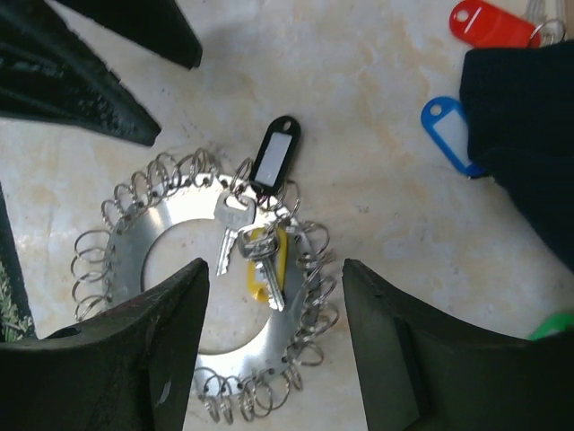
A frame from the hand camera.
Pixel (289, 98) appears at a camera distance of 20.5 centimeters.
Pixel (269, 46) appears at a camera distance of 20.4 centimeters.
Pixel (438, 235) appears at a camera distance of 20.0 centimeters.
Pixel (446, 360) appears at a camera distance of 5.7 centimeters.
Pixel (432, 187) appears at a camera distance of 19.8 centimeters.
